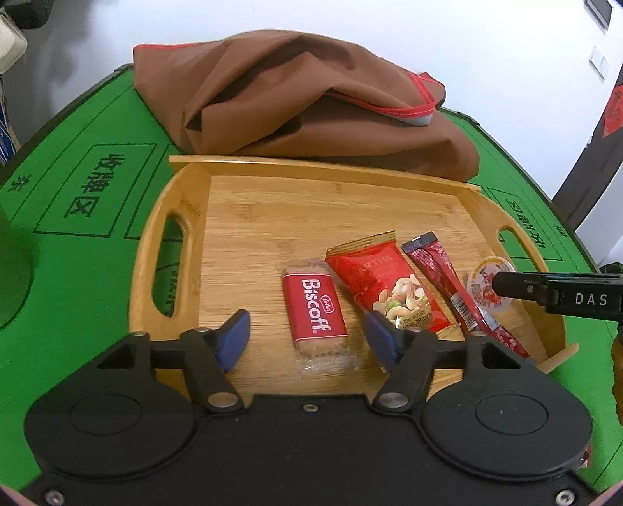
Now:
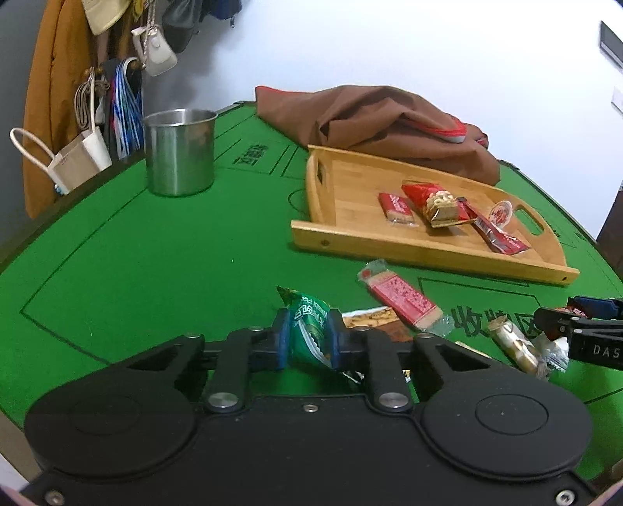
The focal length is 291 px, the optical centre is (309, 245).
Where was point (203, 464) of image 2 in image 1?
on the gripper
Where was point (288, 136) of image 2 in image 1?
[160, 124]
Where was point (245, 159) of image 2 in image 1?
[82, 199]
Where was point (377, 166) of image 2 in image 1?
[286, 177]
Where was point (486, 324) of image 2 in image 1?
out of view
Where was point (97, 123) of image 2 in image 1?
out of view
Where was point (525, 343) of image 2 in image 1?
out of view
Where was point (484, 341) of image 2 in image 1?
out of view
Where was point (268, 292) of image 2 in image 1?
out of view
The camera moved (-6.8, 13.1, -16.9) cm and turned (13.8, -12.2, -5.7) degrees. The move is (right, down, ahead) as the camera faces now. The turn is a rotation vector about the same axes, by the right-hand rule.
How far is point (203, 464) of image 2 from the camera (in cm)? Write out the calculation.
In image 1: it moves with the camera, so can't triangulate
Depth by eye ≈ 3.9 cm
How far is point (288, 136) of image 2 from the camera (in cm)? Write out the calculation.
In image 1: (160, 124)
Lens distortion: too large to triangulate
Depth by eye ≈ 56.9 cm
